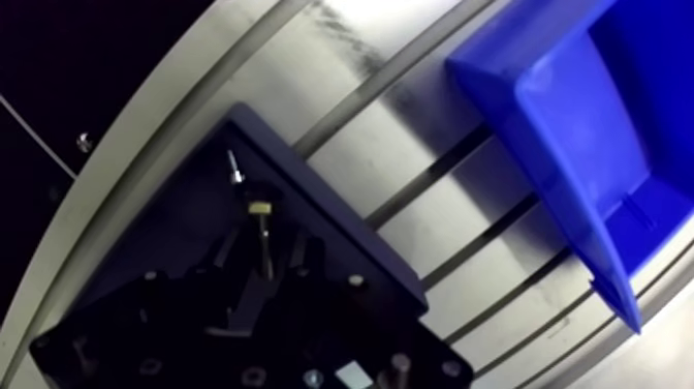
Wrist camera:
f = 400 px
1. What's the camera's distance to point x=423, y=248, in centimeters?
20.2 centimeters
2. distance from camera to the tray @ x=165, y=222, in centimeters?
17.9 centimeters
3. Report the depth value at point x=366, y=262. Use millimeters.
195 millimeters
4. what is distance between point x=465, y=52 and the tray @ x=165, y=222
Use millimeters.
156 millimeters
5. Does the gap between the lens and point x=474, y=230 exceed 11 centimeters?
yes
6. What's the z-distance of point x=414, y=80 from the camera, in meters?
0.164 meters
